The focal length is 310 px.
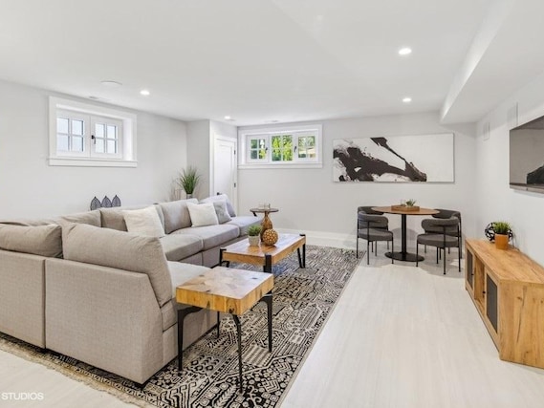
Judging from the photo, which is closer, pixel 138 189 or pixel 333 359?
pixel 333 359

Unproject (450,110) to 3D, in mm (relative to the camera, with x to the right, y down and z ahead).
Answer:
(2282, -1196, 4052)

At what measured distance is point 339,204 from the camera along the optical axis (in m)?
6.02

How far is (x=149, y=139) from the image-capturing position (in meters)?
5.43

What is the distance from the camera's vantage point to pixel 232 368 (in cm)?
205

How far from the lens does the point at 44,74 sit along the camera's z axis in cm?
330

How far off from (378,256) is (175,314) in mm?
3663

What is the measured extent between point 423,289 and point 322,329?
1530 mm

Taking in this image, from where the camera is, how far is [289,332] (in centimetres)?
255

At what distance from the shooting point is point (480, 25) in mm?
2263

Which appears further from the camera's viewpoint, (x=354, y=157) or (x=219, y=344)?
(x=354, y=157)

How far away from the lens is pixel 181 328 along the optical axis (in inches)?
78.8

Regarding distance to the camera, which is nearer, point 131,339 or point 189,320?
point 131,339

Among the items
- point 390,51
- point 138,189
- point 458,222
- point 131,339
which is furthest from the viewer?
point 138,189

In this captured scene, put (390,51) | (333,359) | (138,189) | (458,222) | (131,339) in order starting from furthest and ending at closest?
1. (138,189)
2. (458,222)
3. (390,51)
4. (333,359)
5. (131,339)

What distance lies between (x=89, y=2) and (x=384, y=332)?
316 centimetres

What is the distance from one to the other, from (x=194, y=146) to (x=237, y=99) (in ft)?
6.74

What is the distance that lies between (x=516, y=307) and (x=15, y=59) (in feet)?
15.1

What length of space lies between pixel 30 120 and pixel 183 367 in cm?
355

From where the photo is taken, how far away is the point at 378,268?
14.1ft

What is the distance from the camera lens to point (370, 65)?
3153mm

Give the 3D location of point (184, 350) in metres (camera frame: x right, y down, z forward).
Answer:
(-0.61, 1.02, 2.19)

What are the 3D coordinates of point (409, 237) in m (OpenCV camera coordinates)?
(2.38, 0.58, 5.48)
